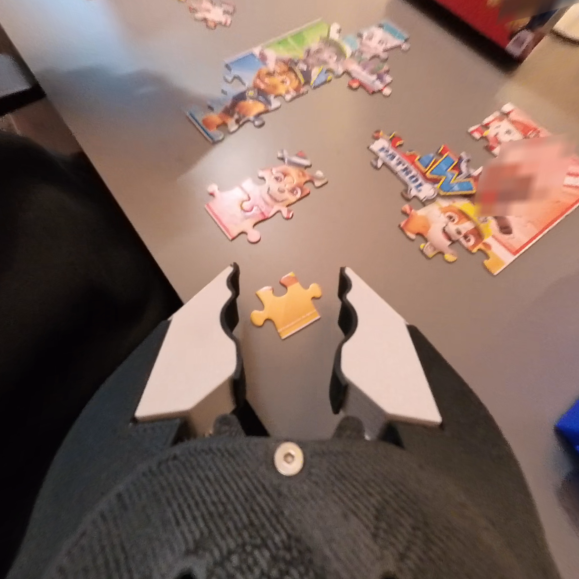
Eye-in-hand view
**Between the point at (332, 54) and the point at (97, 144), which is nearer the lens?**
the point at (97, 144)

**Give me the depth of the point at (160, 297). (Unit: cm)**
18.9 cm

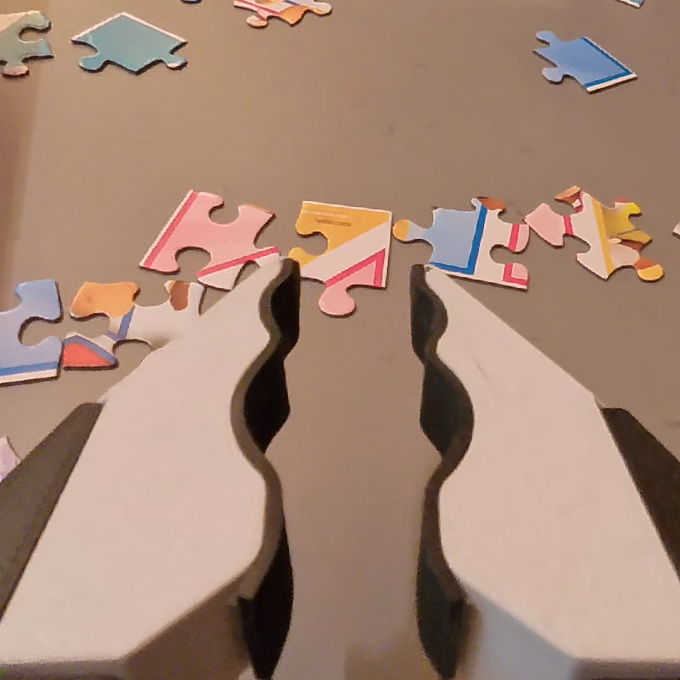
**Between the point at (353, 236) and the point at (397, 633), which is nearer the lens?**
the point at (397, 633)

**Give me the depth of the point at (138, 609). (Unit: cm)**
6.9 cm

